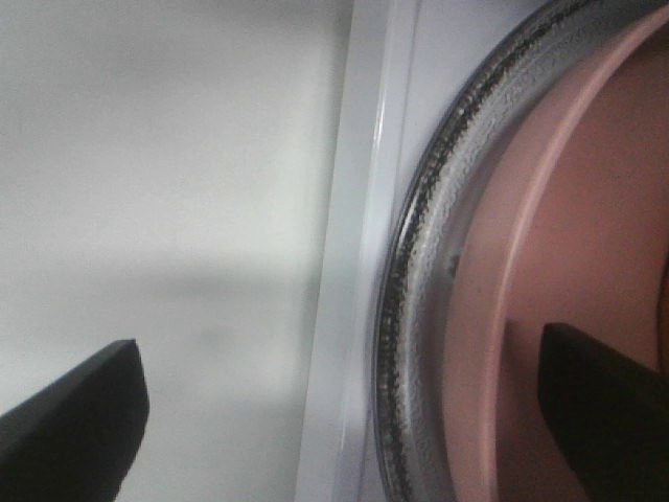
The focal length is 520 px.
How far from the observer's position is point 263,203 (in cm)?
17.6

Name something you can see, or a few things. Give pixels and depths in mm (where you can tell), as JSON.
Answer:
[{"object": "pinkish-brown plate", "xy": [585, 209], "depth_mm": 151}, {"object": "glass turntable", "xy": [418, 271]}]

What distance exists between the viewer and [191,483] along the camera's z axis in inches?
6.70

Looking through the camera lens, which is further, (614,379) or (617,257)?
(617,257)

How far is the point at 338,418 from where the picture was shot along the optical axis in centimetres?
14.1

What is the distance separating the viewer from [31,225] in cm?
15.0

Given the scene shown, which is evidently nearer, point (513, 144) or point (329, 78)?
point (513, 144)

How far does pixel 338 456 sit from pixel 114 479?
0.190 feet

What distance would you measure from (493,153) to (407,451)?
81 mm

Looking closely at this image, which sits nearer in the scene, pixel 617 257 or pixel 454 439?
pixel 454 439

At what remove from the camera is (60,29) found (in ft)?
0.493

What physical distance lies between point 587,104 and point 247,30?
4.28 inches

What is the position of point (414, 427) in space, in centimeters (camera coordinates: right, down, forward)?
(2.1, 5.0, 13.5)

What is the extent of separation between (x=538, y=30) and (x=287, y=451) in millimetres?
154

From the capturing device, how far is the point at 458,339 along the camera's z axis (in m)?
0.118

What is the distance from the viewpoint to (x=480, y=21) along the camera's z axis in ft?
0.489

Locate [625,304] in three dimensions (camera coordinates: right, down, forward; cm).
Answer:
(8.7, 2.2, 15.8)

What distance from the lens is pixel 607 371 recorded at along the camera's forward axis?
9.4 cm
